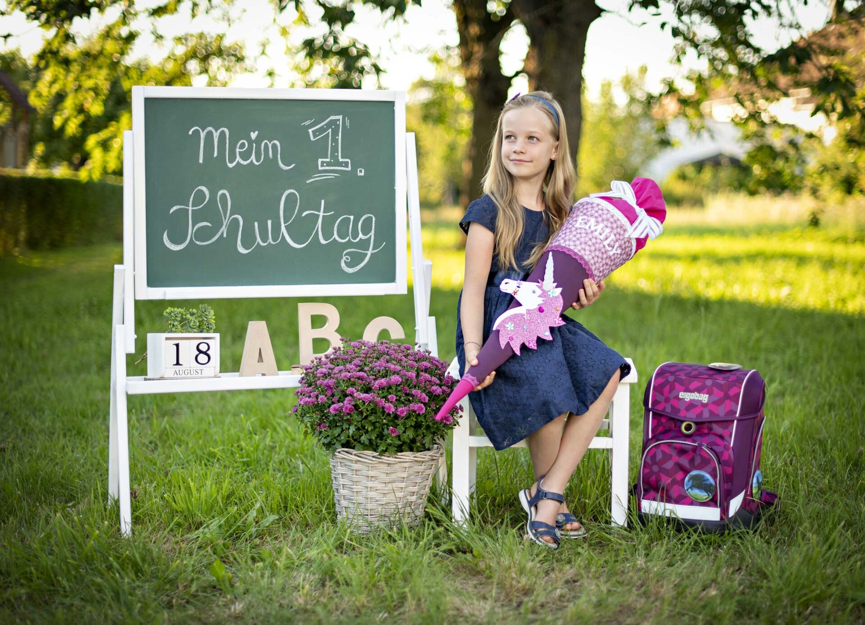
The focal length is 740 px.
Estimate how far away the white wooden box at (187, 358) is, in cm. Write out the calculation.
Endpoints: (147, 355), (219, 355)
Actual size ≈ 24.9 cm
Size in the image = 219 - 147 = 72 px
Depth = focal length × actual size / size in the image = 740 × 24.9 / 72 = 255.9 cm
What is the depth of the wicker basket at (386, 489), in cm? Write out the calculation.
Endpoints: (330, 462), (439, 462)
Actual size ≈ 35.3 cm
Size in the image = 439 - 330 = 109 px
Depth = focal length × actual size / size in the image = 740 × 35.3 / 109 = 239.7 cm
